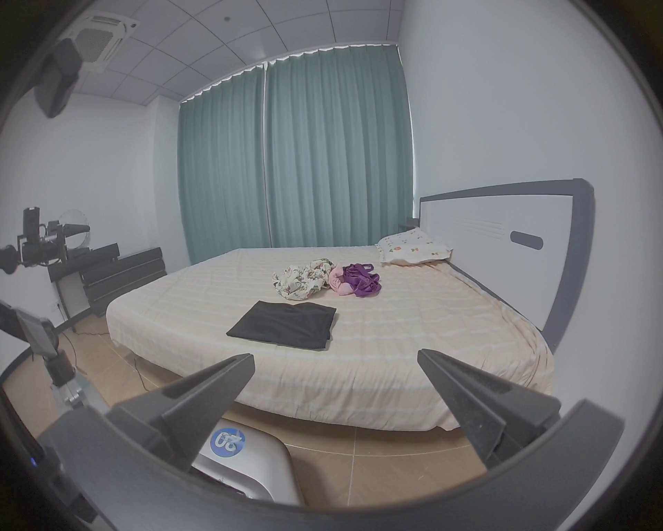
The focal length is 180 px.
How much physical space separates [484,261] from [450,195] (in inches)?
21.11

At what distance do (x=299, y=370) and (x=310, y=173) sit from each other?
198.2cm

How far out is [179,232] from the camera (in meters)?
2.260

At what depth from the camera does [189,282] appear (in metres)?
0.936

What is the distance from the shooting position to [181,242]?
2.308m

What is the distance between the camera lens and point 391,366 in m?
0.380

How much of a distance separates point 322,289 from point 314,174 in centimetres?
157.4

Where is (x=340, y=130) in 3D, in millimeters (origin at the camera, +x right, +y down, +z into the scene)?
(108, -1483, 1689)

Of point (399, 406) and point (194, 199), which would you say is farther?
point (194, 199)

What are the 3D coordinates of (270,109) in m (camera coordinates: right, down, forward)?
(-0.743, -1.907, 1.698)

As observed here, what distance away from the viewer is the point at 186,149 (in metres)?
1.961

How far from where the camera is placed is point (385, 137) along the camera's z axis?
1.652 metres

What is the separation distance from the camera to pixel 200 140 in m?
1.901

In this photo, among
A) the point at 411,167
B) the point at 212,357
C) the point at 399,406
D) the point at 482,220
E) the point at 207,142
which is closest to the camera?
the point at 399,406

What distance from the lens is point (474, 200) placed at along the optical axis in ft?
2.305

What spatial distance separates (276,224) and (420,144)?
5.909ft

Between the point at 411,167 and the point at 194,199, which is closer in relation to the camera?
the point at 411,167

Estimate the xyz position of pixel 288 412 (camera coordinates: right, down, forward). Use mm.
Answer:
(-121, 419, 419)

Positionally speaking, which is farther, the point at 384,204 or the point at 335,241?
the point at 335,241

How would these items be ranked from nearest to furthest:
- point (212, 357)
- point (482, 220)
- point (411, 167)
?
point (212, 357), point (482, 220), point (411, 167)

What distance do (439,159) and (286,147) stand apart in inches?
64.17

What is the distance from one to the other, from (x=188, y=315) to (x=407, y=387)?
794 mm

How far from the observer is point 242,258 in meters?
1.456
